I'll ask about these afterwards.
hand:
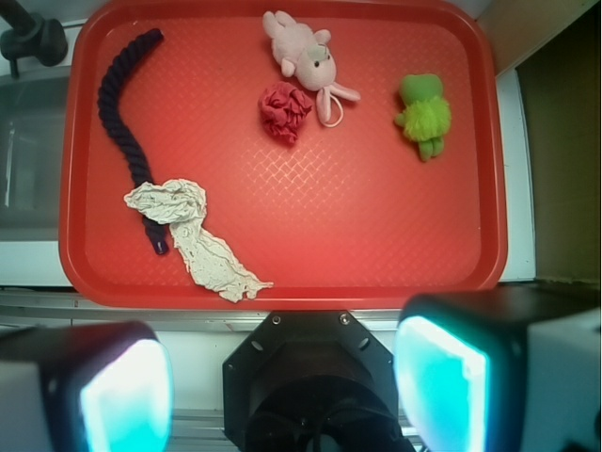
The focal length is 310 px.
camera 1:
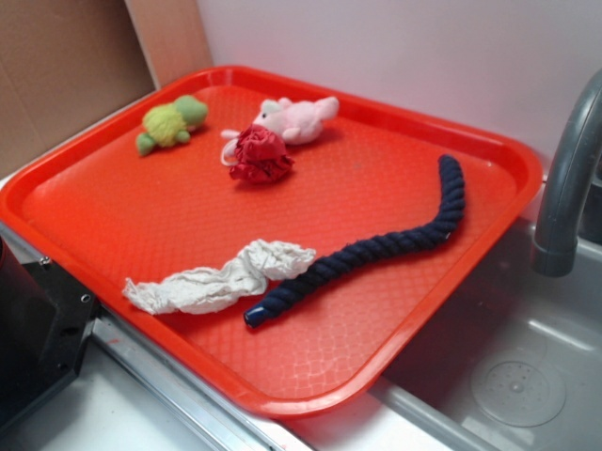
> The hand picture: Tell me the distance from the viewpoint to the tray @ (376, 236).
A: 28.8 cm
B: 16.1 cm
A
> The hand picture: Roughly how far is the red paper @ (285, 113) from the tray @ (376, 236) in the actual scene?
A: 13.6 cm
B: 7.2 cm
A
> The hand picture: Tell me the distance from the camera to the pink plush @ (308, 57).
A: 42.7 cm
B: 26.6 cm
B
